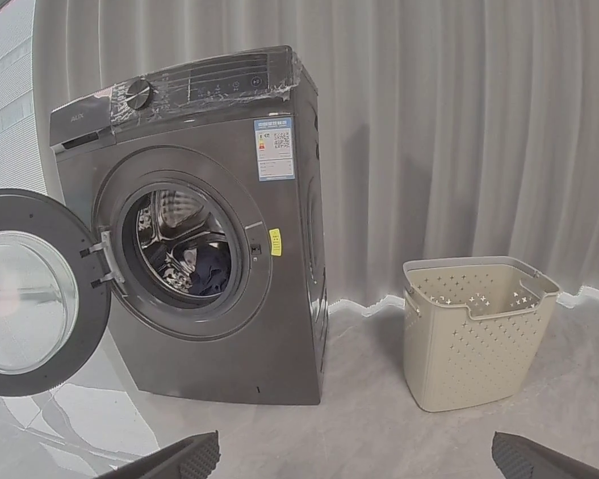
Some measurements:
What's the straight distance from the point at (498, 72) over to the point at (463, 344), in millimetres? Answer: about 950 millimetres
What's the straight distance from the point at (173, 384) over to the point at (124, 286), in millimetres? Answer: about 319 millimetres
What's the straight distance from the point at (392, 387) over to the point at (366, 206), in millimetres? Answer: about 639 millimetres
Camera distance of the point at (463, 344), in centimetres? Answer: about 55.9 centimetres
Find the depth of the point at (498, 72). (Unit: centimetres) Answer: about 84.6 centimetres
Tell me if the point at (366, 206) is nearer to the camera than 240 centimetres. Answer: yes
